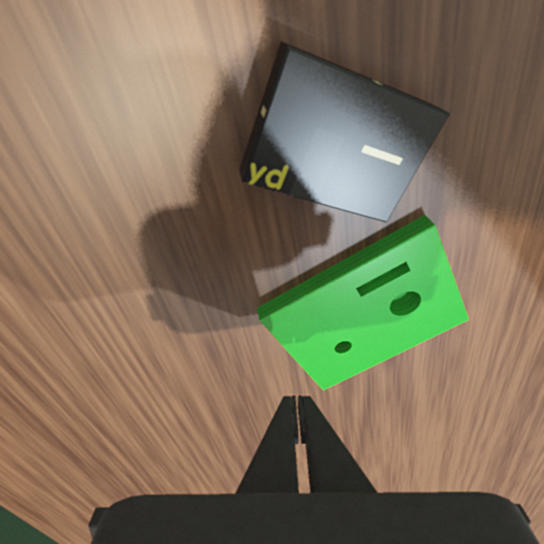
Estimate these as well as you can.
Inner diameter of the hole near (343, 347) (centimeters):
0.9 centimetres
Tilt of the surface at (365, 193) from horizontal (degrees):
0 degrees
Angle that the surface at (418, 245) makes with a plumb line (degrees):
90 degrees
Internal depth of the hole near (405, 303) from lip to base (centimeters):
0.8 centimetres
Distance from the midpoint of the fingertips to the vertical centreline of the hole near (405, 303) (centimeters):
6.0 centimetres
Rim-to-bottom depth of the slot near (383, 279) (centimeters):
0.5 centimetres
